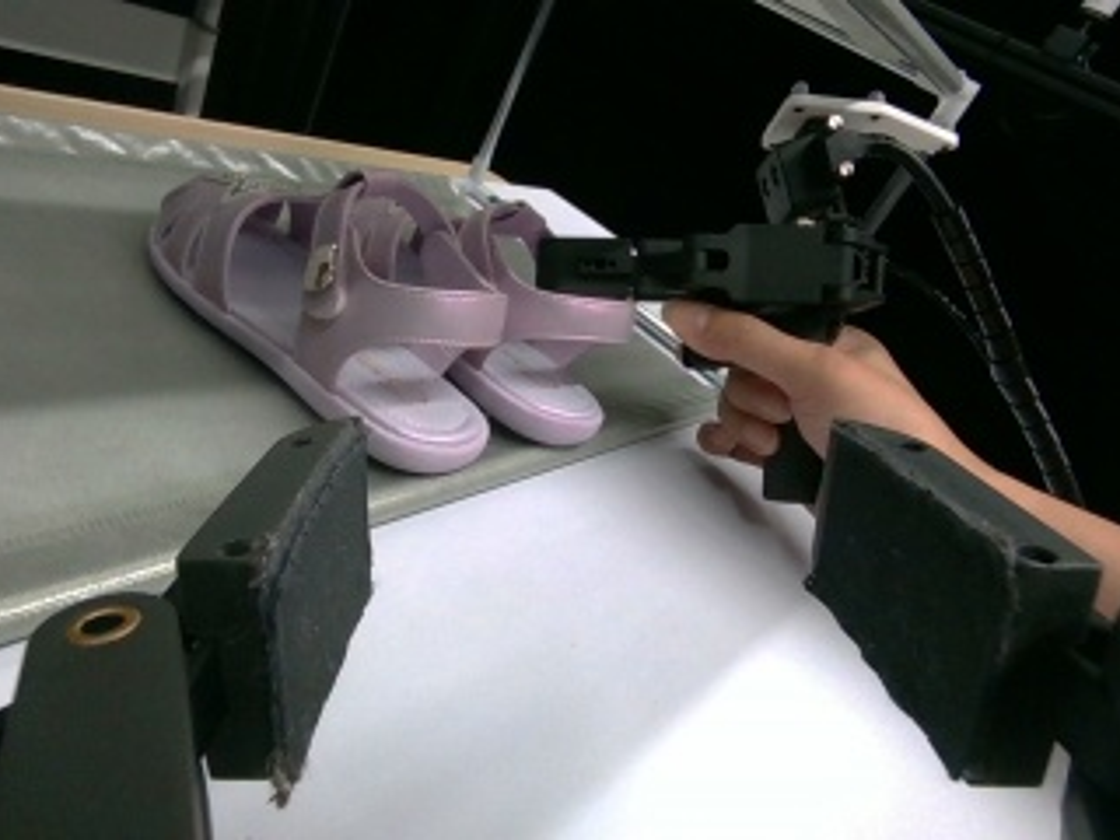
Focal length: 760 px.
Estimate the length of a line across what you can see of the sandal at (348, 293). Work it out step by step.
Physical size ~ 8.2 cm
Edge pixels: (281, 374), (427, 199)
Apparent size = sqrt((427 - 281)**2 + (374 - 199)**2) = 228 px
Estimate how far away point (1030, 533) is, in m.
0.072
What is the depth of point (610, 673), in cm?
22.5
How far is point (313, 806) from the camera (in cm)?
15.6
